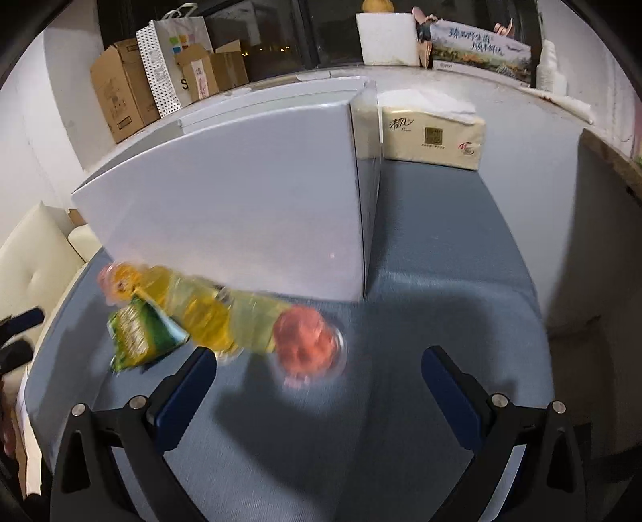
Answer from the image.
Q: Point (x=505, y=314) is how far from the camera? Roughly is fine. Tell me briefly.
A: In camera coordinates, point (x=505, y=314) has a depth of 5 in.
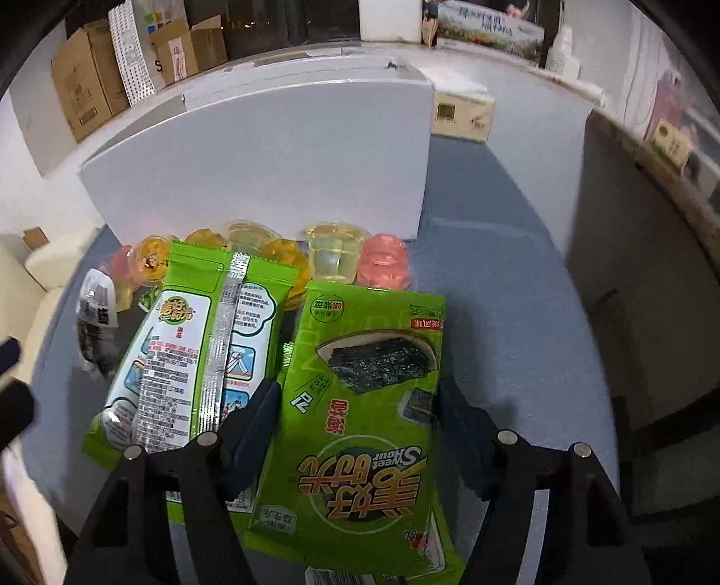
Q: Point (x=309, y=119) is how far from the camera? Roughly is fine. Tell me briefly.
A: In camera coordinates, point (x=309, y=119) has a depth of 5 in.
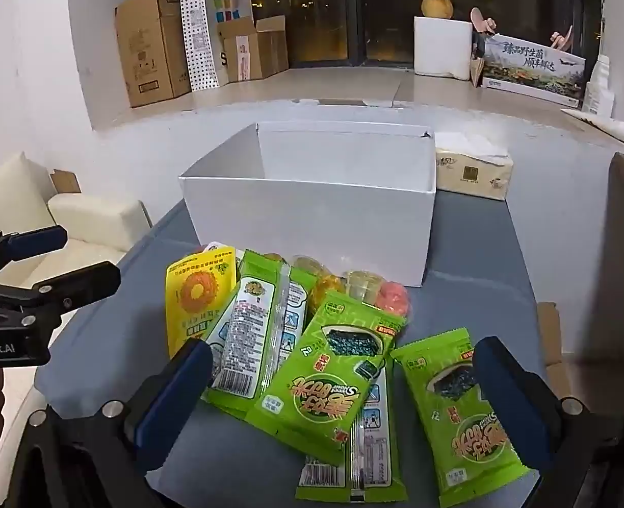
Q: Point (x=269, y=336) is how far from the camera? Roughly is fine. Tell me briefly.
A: In camera coordinates, point (x=269, y=336) has a depth of 10 in.
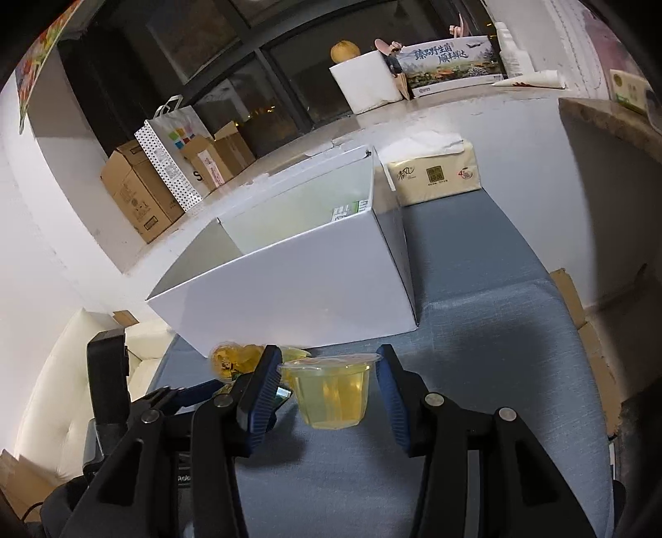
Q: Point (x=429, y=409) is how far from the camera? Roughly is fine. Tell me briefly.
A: In camera coordinates, point (x=429, y=409) has a depth of 3 in.
